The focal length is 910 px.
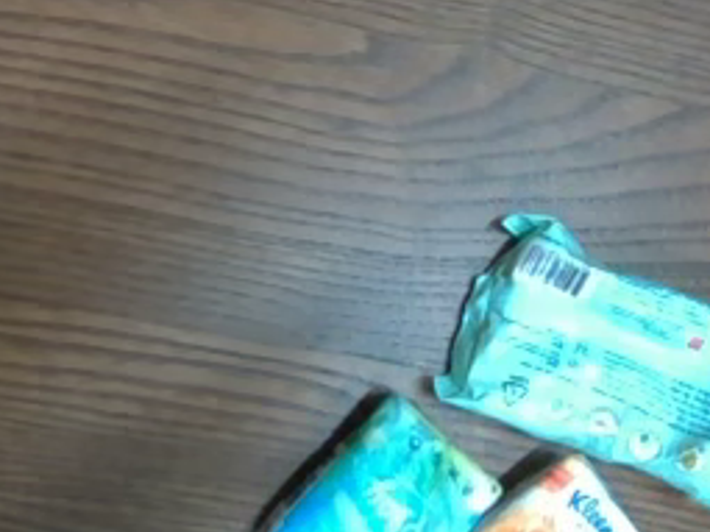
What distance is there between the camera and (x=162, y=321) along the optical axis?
0.329 m

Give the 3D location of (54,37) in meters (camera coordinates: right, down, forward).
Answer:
(-0.107, -0.081, 0.330)

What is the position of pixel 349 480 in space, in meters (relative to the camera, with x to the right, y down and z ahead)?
(-0.002, 0.074, 0.309)

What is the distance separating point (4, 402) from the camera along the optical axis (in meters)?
0.321

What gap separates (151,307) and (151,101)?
7.5 centimetres

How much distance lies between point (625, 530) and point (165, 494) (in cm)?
16.5

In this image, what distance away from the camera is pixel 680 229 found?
1.169ft

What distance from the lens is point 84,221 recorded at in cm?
32.8

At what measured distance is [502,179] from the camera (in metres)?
0.348

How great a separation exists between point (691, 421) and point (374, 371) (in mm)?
118

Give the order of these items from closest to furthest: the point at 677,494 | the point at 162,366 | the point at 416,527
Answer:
the point at 416,527, the point at 162,366, the point at 677,494

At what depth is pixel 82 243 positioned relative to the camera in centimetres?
32.7

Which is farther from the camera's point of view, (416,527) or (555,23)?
(555,23)

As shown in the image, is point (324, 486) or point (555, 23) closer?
point (324, 486)

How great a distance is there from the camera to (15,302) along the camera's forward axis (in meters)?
0.323

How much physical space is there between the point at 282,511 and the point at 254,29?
178mm

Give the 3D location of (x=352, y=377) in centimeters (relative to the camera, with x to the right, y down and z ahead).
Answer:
(-0.1, 4.2, 33.7)

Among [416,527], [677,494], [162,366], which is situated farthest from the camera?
[677,494]

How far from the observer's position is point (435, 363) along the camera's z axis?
13.42 inches

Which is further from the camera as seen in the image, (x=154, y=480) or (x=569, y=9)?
(x=569, y=9)

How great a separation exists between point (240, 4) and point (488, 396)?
6.70 inches

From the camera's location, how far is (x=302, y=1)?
34.2cm

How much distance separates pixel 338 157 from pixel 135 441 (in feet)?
0.417
